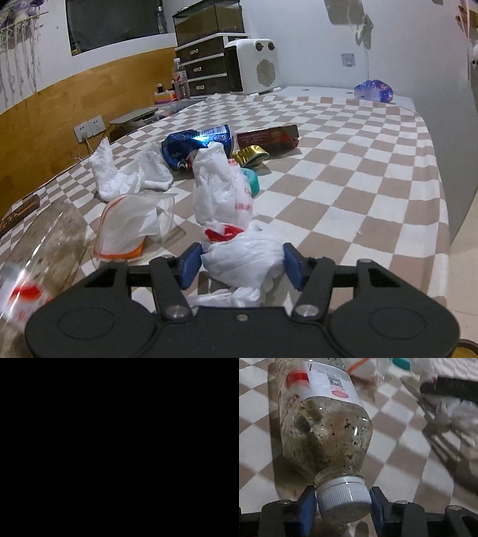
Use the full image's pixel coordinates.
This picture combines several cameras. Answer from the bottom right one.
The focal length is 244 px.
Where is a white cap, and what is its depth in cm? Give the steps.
Position in the image: (342, 502)
Endpoints: (318, 506), (368, 494)
Size in pixels = √((368 − 318)² + (506 − 494)²) = 51 px
Actual size ≈ 2.6 cm
Distance = focal length × actual size / size in pixels = 244 × 2.6 / 51 = 12.4 cm
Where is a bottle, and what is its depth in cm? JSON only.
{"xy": [316, 393], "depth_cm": 15.2}
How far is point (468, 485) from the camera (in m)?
0.249
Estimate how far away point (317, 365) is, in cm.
17.6
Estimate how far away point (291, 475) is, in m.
0.185
